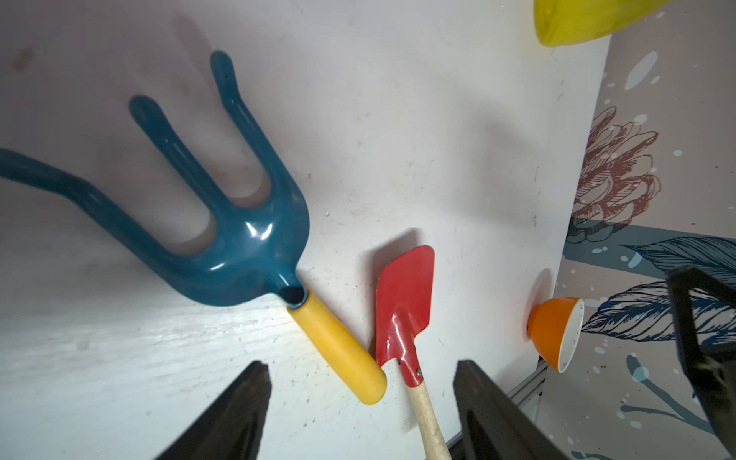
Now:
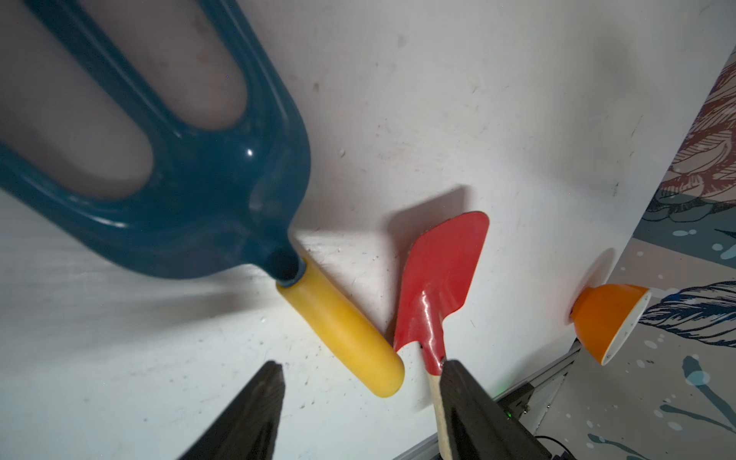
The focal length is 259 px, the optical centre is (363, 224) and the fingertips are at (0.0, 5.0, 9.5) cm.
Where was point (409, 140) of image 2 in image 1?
[371, 201]
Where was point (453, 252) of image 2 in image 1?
[412, 278]
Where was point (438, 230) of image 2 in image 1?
[398, 262]
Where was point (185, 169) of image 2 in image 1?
[234, 233]
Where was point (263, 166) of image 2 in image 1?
[280, 228]
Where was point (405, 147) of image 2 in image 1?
[369, 206]
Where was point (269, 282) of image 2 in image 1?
[281, 310]
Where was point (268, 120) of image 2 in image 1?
[283, 198]
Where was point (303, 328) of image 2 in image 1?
[305, 348]
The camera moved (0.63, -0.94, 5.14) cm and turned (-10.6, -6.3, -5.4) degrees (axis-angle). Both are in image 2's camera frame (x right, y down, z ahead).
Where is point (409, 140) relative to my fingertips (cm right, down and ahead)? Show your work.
Match in image 1: (371, 201)
Lens distortion: small, but non-square pixels can throw off triangulation
Depth ≈ 12.1 cm
Right of the camera ≈ 2.2 cm
Down from the camera ≈ -3.7 cm
From the fingertips = (right, down, depth) - fingertips = (2.2, -3.7, 12.1) - (0.0, 5.0, 9.5) = (2.2, -8.7, 2.6) cm
Between the fingers? no
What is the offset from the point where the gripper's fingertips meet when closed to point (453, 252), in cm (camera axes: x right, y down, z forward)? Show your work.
Match in image 1: (412, 278)
Lens distortion: small, but non-square pixels can throw off triangulation
Depth ≈ 15.1 cm
Right of the camera = (x - centre x) · depth / focal length = (453 - 363) · 15.1 / 259 = 5.2 cm
Down from the camera = (y - centre y) · depth / focal length = (252 - 224) · 15.1 / 259 = 1.6 cm
From the fingertips = (right, down, depth) - fingertips = (5.2, 1.6, 15.1) - (0.0, 5.0, 9.5) = (5.2, -3.4, 5.6) cm
Between the fingers? no
